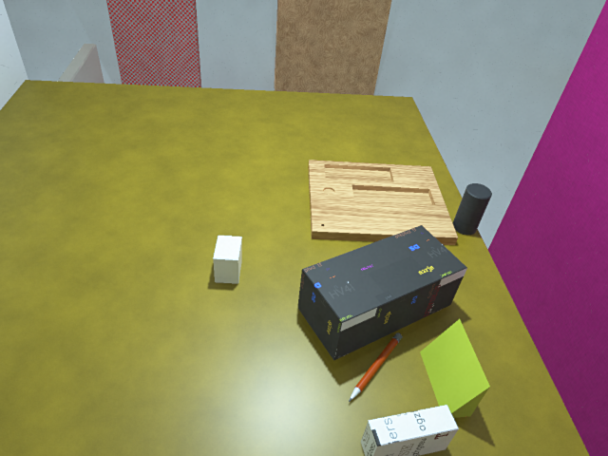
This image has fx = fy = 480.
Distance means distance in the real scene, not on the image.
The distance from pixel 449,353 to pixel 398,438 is 0.119 m.
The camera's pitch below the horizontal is 42°.
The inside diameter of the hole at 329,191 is 0.018 m.
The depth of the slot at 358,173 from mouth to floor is 0.007 m.
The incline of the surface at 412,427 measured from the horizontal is 0°.
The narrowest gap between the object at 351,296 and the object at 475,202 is 0.105 m.
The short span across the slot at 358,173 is 0.039 m.
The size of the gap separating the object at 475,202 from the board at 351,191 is 0.006 m.
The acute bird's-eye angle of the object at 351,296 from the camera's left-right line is 30°.
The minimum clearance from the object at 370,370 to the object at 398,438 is 0.039 m.
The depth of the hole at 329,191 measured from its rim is 0.003 m.
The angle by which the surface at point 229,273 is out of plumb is 0°.
